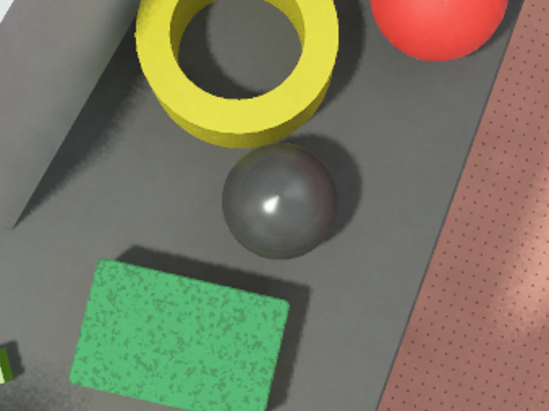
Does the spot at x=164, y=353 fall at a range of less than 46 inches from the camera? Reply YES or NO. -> YES
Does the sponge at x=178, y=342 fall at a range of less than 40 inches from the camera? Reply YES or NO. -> YES
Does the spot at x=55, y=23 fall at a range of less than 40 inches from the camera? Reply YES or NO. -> YES
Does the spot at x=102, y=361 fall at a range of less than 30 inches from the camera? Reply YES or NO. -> YES
